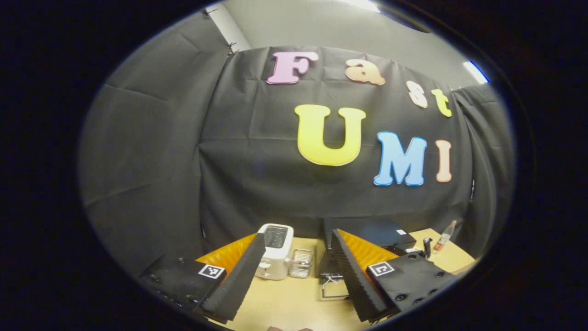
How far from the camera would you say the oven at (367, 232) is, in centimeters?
45
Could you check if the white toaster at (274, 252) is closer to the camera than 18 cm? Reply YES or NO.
NO
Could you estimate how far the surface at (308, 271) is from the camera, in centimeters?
42
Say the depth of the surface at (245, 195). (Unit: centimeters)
72
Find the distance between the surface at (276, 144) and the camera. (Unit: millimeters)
687
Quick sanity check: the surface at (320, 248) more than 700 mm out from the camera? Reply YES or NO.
NO
